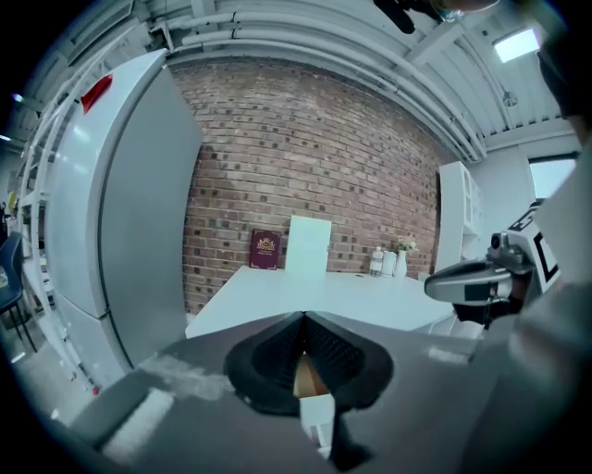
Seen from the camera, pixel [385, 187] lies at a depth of 0.923 meters.
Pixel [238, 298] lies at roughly 0.392 meters from the camera.
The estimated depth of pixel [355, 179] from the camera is 0.868 meters.
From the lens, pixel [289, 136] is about 0.759 meters away.
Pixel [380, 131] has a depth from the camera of 0.887 meters.
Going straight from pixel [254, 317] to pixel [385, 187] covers 1.135 meters.
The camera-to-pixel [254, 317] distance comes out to 0.316 meters.
